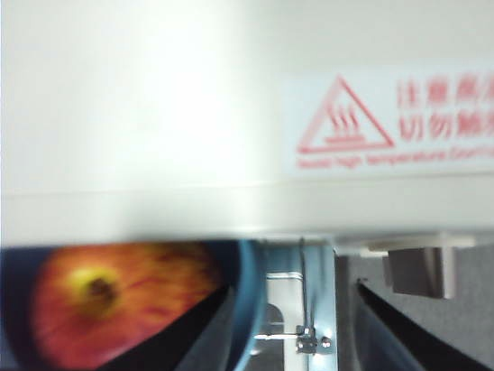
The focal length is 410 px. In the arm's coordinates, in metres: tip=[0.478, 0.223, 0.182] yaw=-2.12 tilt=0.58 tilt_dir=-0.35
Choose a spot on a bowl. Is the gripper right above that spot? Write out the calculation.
Bowl: pixel (248, 316)
Spot straight below the gripper: (320, 294)
Gap right in the picture ≈ -0.024 m
Gap up in the picture ≈ -0.010 m
Picture right, in the arm's axes = (cos(yaw), sin(yaw)) = (cos(-2.12), sin(-2.12)) = (-0.522, -0.853)
Picture up, in the arm's axes = (-sin(yaw), cos(yaw)) = (0.853, -0.522)
Move = gap right × picture right + gap up × picture up = -0.024 × (-0.522, -0.853) + (-0.010) × (0.853, -0.522) = (0.004, 0.026) m
New position = tip + move = (0.478, 0.223) + (0.004, 0.026) = (0.482, 0.249) m
Distance to move = √(0.004² + 0.026²) = 0.026 m
Lined up (within 0.02 m)? 0.026 ≥ 0.02, so no
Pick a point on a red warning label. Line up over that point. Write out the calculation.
Red warning label: pixel (415, 122)
Spot straight below the gripper: (320, 294)
Gap right in the picture ≈ 0.032 m
Gap up in the picture ≈ 0.037 m
Picture right, in the arm's axes = (cos(yaw), sin(yaw)) = (cos(-2.12), sin(-2.12)) = (-0.522, -0.853)
Picture up, in the arm's axes = (-sin(yaw), cos(yaw)) = (0.853, -0.522)
Move = gap right × picture right + gap up × picture up = 0.032 × (-0.522, -0.853) + 0.037 × (0.853, -0.522) = (0.015, -0.047) m
New position = tip + move = (0.478, 0.223) + (0.015, -0.047) = (0.493, 0.176) m
Distance to move = √(0.015² + (-0.047)²) = 0.049 m
Lined up already (within 0.02 m)? 0.049 ≥ 0.02, so no
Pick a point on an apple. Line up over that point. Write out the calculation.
Apple: pixel (117, 302)
Spot straight below the gripper: (320, 294)
Gap right in the picture ≈ -0.070 m
Gap up in the picture ≈ -0.004 m
Picture right, in the arm's axes = (cos(yaw), sin(yaw)) = (cos(-2.12), sin(-2.12)) = (-0.522, -0.853)
Picture up, in the arm's axes = (-sin(yaw), cos(yaw)) = (0.853, -0.522)
Move = gap right × picture right + gap up × picture up = -0.070 × (-0.522, -0.853) + (-0.004) × (0.853, -0.522) = (0.033, 0.062) m
New position = tip + move = (0.478, 0.223) + (0.033, 0.062) = (0.511, 0.285) m
Distance to move = √(0.033² + 0.062²) = 0.070 m
Lined up already (within 0.02 m)? 0.070 ≥ 0.02, so no
